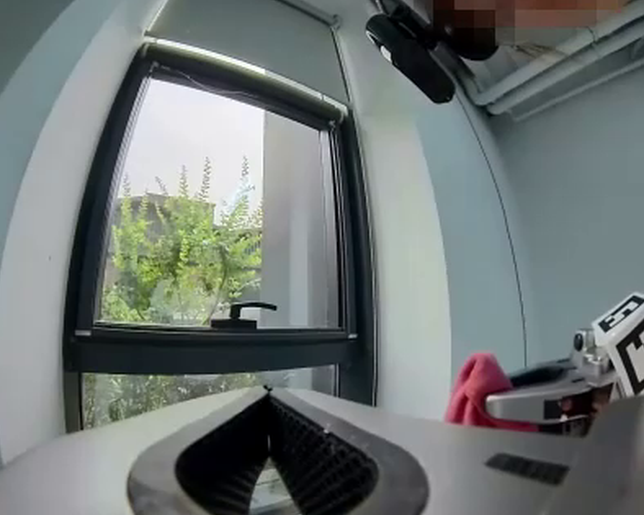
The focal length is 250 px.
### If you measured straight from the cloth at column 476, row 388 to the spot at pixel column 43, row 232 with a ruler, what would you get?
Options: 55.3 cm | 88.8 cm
55.3 cm

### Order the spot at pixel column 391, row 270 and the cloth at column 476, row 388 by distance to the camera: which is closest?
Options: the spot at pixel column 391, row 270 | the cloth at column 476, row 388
the cloth at column 476, row 388

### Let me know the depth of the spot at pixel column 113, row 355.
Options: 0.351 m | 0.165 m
0.351 m

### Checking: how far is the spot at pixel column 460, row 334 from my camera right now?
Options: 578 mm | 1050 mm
578 mm

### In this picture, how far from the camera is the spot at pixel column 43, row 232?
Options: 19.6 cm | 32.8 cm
19.6 cm

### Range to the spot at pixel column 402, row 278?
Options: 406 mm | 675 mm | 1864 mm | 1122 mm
675 mm

